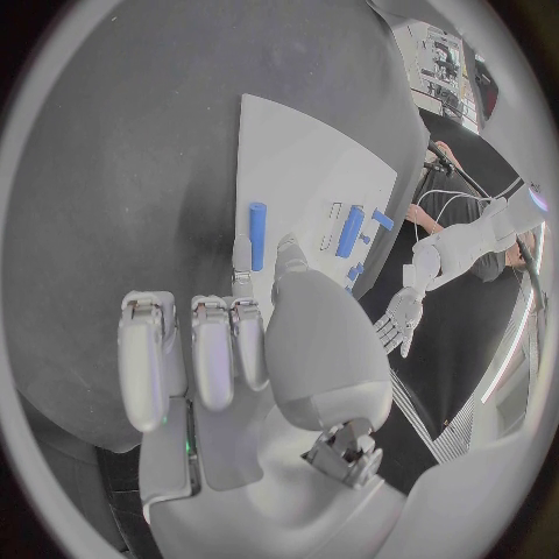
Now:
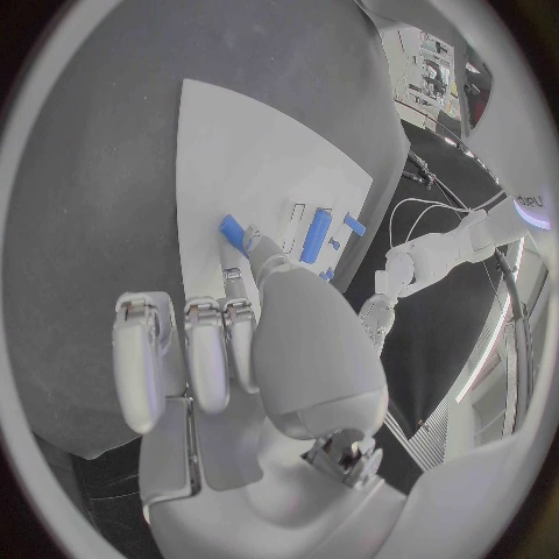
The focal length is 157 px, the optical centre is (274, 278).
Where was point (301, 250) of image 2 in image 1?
[337, 246]
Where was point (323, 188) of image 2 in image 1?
[354, 186]
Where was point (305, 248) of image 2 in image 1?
[341, 243]
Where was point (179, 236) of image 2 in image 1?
[237, 235]
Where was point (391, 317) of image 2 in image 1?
[419, 311]
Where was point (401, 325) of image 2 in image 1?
[429, 319]
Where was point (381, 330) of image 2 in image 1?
[410, 323]
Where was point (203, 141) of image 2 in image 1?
[259, 150]
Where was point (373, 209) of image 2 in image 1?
[398, 202]
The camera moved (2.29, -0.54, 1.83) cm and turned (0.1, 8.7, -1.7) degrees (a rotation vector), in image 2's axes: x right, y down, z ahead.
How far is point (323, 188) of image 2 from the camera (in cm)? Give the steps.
Same point in image 1: (354, 186)
Lens distortion: too large to triangulate
Depth by eye ≈ 20.0 cm
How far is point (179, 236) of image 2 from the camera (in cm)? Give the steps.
Same point in image 1: (237, 235)
Lens distortion: too large to triangulate
Depth by eye ≈ 10.9 cm
